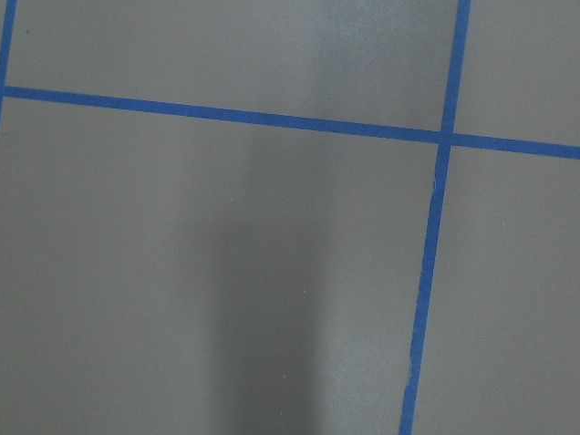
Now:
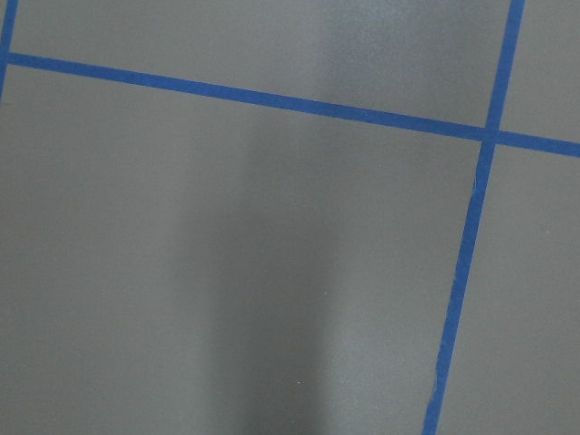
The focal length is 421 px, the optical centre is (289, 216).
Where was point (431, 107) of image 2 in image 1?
[391, 115]
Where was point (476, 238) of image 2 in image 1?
[439, 232]
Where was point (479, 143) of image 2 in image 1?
[436, 146]
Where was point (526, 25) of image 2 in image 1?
[472, 37]
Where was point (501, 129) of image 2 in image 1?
[454, 131]
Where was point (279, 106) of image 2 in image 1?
[253, 122]
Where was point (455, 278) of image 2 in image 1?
[422, 270]
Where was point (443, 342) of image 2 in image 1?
[415, 330]
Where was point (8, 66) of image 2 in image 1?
[4, 98]
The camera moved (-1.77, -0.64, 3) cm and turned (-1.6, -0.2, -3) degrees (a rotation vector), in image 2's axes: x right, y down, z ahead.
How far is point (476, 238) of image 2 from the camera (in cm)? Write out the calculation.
In image 1: (439, 232)
Lens distortion: small
Corrected for the turn = (439, 232) rotated by (1.6, 0.2, 3) degrees = (440, 228)
Disparity in x = 440 - 476 = -36 px
Pixels from centre = 440 - 289 = 151 px
Depth = (focal length × move right - pixels from centre × move ahead) / disparity = (421 × (-1.77) - 151 × 3) / (-36) = (-745.17 - 453) / (-36) = -1198.17 / (-36) = 33.3 cm
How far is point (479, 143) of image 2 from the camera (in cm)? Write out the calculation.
In image 1: (436, 146)
Lens distortion: small
Corrected for the turn = (436, 146) rotated by (1.6, 0.2, 3) degrees = (442, 142)
Disparity in x = 442 - 479 = -37 px
Pixels from centre = 442 - 289 = 153 px
Depth = (focal length × move right - pixels from centre × move ahead) / disparity = (421 × (-1.77) - 153 × 3) / (-37) = (-745.17 - 459) / (-37) = -1204.17 / (-37) = 32.5 cm
